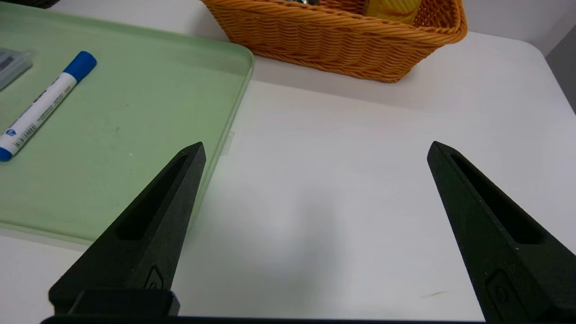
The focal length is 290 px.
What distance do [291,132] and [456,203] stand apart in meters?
0.223

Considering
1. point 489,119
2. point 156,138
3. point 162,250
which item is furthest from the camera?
point 489,119

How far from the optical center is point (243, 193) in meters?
0.260

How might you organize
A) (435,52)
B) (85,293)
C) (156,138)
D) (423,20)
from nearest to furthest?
(85,293) < (156,138) < (423,20) < (435,52)

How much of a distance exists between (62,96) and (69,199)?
122 millimetres

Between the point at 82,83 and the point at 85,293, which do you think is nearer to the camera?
the point at 85,293

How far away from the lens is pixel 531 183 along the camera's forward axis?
0.295 m

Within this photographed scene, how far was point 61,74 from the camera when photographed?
302 mm

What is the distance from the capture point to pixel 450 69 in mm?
395

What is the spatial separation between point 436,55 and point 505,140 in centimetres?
15.7

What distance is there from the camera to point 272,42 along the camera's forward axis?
13.58 inches

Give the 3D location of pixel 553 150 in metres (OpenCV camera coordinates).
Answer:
(0.296, -0.015, 0.325)

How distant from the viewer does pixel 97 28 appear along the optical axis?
371 millimetres

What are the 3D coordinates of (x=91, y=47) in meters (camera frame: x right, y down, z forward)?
(-0.242, -0.142, 0.352)

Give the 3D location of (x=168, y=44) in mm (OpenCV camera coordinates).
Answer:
(-154, -150, 366)

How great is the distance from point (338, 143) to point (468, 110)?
0.588 feet

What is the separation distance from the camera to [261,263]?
227 mm

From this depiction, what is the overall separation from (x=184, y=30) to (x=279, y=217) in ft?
0.983

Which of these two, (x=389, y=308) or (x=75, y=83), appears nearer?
(x=389, y=308)

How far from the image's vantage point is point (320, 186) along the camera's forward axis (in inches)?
10.67

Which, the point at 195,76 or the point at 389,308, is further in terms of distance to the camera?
the point at 195,76

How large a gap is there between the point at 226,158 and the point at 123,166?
0.092 meters

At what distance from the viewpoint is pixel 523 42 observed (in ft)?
1.489
